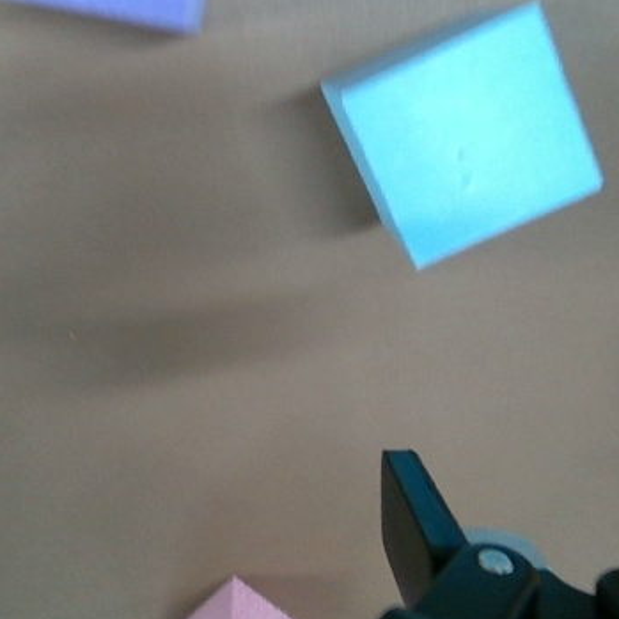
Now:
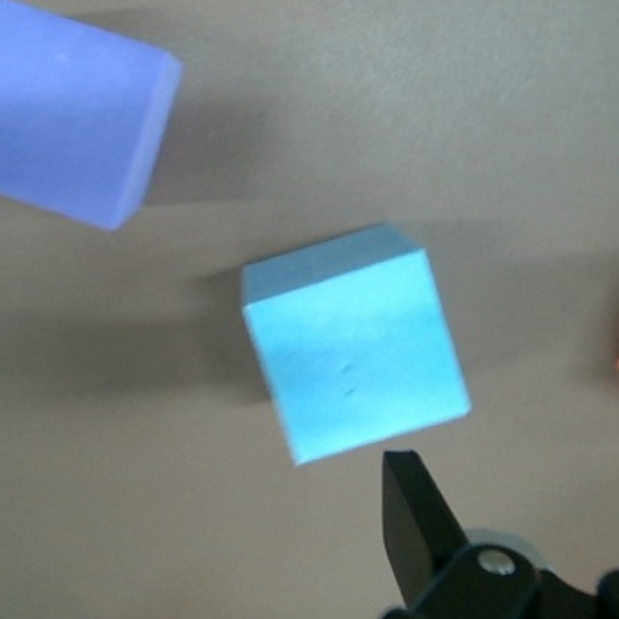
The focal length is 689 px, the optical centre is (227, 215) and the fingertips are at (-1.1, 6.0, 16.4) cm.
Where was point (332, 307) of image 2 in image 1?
[439, 86]
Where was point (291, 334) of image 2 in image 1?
[395, 122]
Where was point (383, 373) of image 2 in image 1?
[503, 155]
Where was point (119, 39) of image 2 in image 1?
out of view
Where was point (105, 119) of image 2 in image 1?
out of view
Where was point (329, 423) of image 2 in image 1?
[445, 219]
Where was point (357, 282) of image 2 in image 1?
[465, 54]
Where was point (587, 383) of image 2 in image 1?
out of view
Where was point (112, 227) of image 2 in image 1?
[184, 26]
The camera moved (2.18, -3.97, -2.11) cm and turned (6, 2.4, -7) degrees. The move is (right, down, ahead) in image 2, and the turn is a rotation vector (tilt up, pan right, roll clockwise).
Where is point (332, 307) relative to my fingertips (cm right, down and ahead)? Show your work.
In image 1: (439, 86)
Lens distortion: small
Corrected for the turn = (439, 86) rotated by (-6, -2.4, 7) degrees = (415, 185)
Parallax in y = 185 - 307 = -122 px
Pixels from centre = 185 - 215 = -30 px
Depth = (focal length × move down - pixels from centre × move ahead) / parallax = (689 × (-3.97) - (-30) × (-2.11)) / (-122) = (-2735.33 - 63.3) / (-122) = -2798.63 / (-122) = 22.9 cm
Right of the camera = (x - centre x) × depth / focal length = (332 - 227) × 22.9 / 689 = 3.5 cm
Down from the camera = (y - centre y) × depth / focal length = (307 - 215) × 22.9 / 689 = 3.1 cm
Offset = (right, down, depth) - fingertips = (3.5, 3.1, 22.9) - (-1.1, 6.0, 16.4) = (4.6, -2.9, 6.5) cm
Would the fingertips close on that exact spot? no
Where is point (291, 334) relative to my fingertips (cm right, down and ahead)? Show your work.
In image 1: (395, 122)
Lens distortion: small
Corrected for the turn = (395, 122) rotated by (-6, -2.4, 7) degrees = (369, 214)
Parallax in y = 214 - 334 = -120 px
Pixels from centre = 214 - 215 = -1 px
Depth = (focal length × move down - pixels from centre × move ahead) / parallax = (689 × (-3.97) - (-1) × (-2.11)) / (-120) = (-2735.33 - 2.11) / (-120) = -2737.44 / (-120) = 22.8 cm
Right of the camera = (x - centre x) × depth / focal length = (291 - 227) × 22.8 / 689 = 2.1 cm
Down from the camera = (y - centre y) × depth / focal length = (334 - 215) × 22.8 / 689 = 3.9 cm
Offset = (right, down, depth) - fingertips = (2.1, 3.9, 22.8) - (-1.1, 6.0, 16.4) = (3.2, -2.1, 6.4) cm
Would the fingertips close on that exact spot? no
